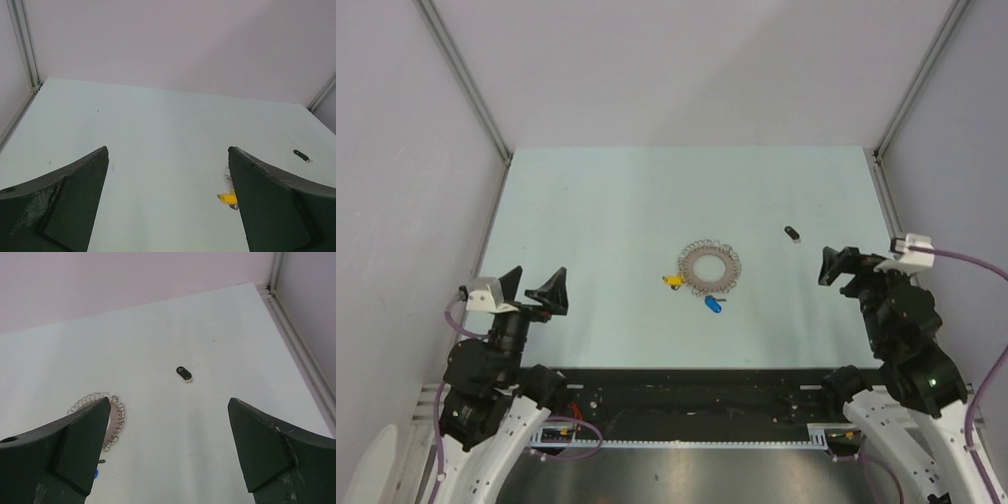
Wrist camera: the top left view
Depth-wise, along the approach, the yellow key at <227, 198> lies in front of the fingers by 9.5 centimeters.
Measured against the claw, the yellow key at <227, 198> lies right.
